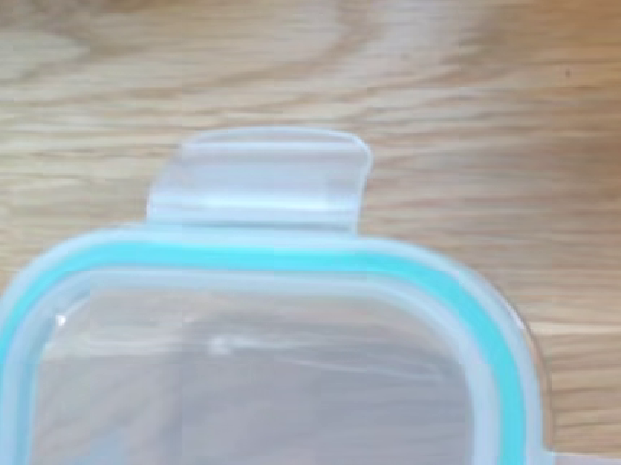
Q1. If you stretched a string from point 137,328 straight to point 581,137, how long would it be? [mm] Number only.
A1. 138

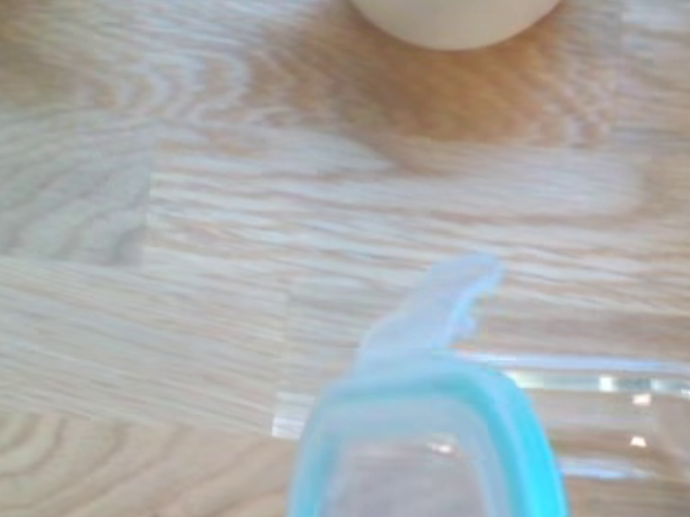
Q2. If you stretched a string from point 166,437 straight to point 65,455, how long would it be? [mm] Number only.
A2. 33

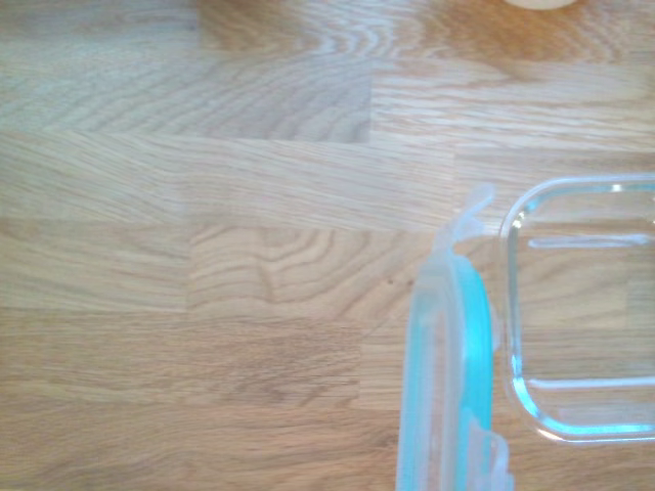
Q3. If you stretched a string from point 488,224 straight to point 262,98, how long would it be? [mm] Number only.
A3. 150

